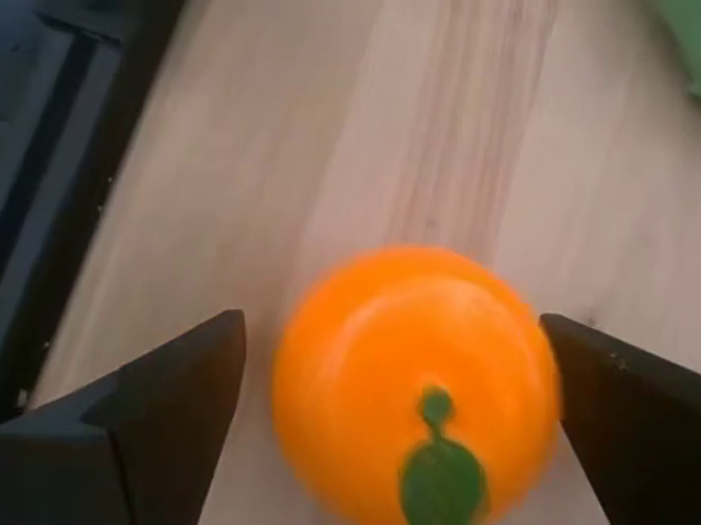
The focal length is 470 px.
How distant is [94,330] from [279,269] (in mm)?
48

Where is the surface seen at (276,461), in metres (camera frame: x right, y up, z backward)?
(-0.018, -0.049, -0.116)

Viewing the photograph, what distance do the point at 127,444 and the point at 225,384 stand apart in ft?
0.101

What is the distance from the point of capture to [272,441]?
11.6cm

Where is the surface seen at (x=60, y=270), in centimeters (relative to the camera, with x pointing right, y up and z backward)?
(-7.1, -0.2, -11.6)

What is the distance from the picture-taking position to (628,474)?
0.080m

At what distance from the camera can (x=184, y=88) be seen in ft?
0.410

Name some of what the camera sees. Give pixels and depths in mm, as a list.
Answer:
- orange toy fruit [415, 382]: 77 mm

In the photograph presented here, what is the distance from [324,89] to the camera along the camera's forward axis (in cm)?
12.6

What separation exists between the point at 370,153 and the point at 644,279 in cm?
8.0

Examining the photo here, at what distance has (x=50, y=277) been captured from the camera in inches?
4.51

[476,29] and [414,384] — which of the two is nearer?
[414,384]

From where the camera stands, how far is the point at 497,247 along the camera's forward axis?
0.406 feet

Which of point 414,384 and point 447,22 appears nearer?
point 414,384

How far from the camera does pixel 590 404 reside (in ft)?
0.296

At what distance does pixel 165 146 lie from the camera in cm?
12.3

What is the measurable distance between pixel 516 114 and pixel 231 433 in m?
0.111

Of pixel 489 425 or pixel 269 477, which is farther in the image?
pixel 269 477
